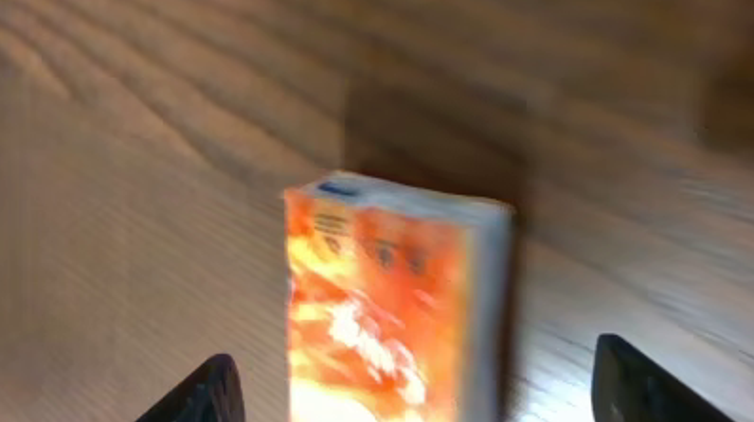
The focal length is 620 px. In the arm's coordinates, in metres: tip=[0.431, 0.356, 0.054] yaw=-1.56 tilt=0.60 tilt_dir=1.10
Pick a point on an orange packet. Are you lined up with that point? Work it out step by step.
Orange packet: pixel (398, 250)
Where the gripper would land if lowered straight down: (539, 281)
Offset right in the picture ~ -0.021 m
Offset up in the picture ~ 0.012 m
Picture right, in the arm's axes = (cos(yaw), sin(yaw)) = (cos(-1.56), sin(-1.56)) = (0.011, -1.000)
Picture up, in the arm's axes = (-sin(yaw), cos(yaw)) = (1.000, 0.011)
Move = offset right * picture right + offset up * picture up = -0.021 * (0.011, -1.000) + 0.012 * (1.000, 0.011) = (0.012, 0.021) m
Target = tip + move = (0.431, 0.356) + (0.012, 0.021) = (0.443, 0.377) m
Distance to move = sqrt(0.012**2 + 0.021**2) = 0.024 m
Lined up (within 0.02 m)? 0.024 >= 0.02, so no
